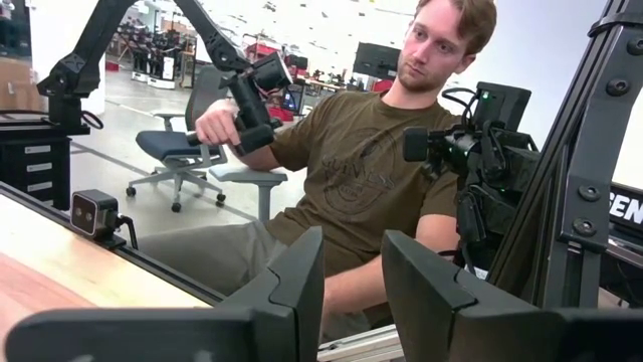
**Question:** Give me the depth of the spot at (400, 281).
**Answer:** ~8.6cm

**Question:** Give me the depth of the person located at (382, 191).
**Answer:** ~62.0cm

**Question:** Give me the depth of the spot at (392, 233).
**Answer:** ~10.1cm

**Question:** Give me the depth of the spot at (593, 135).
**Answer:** ~16.4cm

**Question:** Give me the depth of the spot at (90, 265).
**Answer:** ~35.7cm

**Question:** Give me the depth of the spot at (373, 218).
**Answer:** ~62.2cm

